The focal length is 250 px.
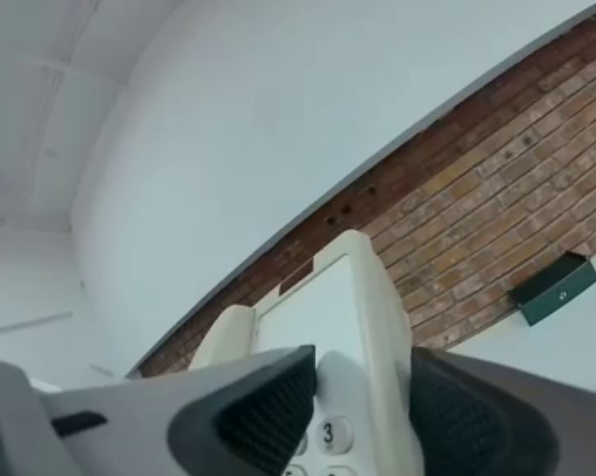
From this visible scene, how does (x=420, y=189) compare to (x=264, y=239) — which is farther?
(x=264, y=239)

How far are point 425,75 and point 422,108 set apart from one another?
0.112 meters

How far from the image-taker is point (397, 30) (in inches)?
24.77

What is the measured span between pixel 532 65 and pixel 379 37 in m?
0.552

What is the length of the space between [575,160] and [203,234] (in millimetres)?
1462

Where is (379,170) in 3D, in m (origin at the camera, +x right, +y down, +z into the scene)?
(0.284, -0.245, 0.842)

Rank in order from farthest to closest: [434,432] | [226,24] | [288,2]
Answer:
[226,24] → [288,2] → [434,432]

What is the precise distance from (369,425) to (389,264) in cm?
82.4

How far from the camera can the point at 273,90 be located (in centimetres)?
89.3

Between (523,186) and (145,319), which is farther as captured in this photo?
(145,319)

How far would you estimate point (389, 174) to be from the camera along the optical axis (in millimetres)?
823

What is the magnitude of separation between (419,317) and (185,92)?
4.948 ft

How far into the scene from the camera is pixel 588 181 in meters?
0.452

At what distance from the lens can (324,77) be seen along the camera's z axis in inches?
30.61

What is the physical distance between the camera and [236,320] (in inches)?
6.86

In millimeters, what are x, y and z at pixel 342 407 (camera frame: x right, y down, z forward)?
(15, 70, 92)

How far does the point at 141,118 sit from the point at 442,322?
194.2cm

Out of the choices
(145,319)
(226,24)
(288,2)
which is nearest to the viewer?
(288,2)

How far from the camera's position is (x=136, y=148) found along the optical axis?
1.461 m

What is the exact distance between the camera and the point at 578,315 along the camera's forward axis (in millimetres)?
368

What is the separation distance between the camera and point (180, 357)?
1630mm

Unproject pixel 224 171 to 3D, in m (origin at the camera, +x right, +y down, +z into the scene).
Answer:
(-0.306, -0.269, 1.035)

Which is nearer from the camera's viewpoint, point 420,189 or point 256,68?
point 420,189
